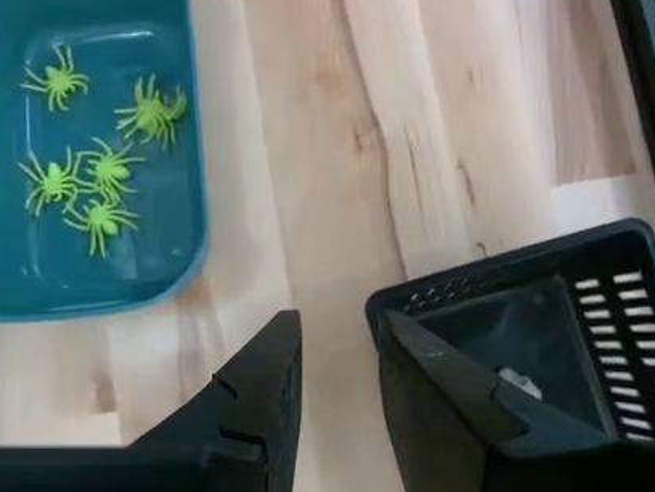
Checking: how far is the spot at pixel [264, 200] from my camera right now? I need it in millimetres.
approx. 251 mm
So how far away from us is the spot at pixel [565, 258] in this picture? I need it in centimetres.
approx. 21.6 cm
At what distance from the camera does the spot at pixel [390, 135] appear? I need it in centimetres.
approx. 25.7 cm
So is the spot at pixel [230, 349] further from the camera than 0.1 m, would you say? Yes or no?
yes
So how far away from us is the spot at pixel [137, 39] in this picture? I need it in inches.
approx. 9.9 in
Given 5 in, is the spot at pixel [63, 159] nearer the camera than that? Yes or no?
no
